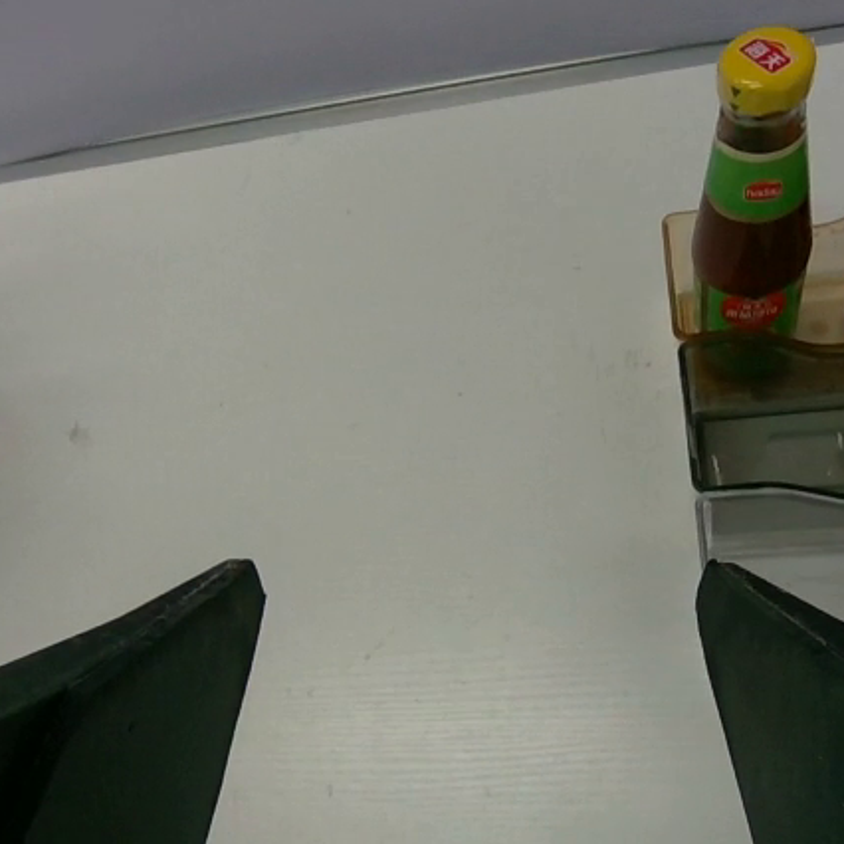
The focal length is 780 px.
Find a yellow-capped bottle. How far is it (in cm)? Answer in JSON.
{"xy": [751, 238], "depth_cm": 32.2}
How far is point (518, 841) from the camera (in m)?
0.357
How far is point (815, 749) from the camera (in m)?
0.095
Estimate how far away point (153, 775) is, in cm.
10.3
